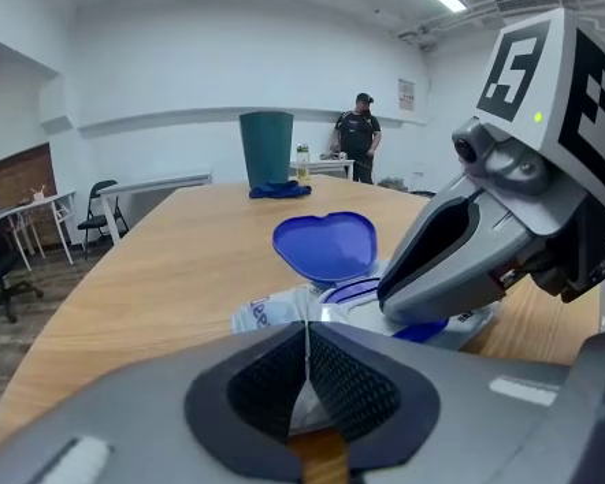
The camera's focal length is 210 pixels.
Query: closest to cam between pixel (479, 211) and the pack @ (266, 312)? Use a full sentence.
Result: When pixel (479, 211) and the pack @ (266, 312) are compared by distance to the camera, the closer is pixel (479, 211).
Query: Which of pixel (362, 84) and pixel (160, 126) is at the greater distance from the camera? Use a full sentence.
Result: Comparing how far pixel (362, 84) and pixel (160, 126) are from the camera, the farther is pixel (362, 84).
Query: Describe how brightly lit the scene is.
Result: brightly and evenly lit
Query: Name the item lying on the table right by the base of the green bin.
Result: a dark blue cloth
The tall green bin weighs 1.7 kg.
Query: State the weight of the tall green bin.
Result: 1.7 kg
Query: I'm trying to figure out if pixel (322, 93) or pixel (445, 312) is closer to the camera. Which? Use a full sentence.
Result: Of pixel (322, 93) and pixel (445, 312), the shallower in depth is pixel (445, 312).
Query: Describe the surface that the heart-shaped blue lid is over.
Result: It is over a light wood-look tabletop in a white-walled room.
Query: I'd like the distance from the camera to pixel (267, 286). [m] Use a full sentence.
Result: The camera sees pixel (267, 286) at a depth of 0.221 m.
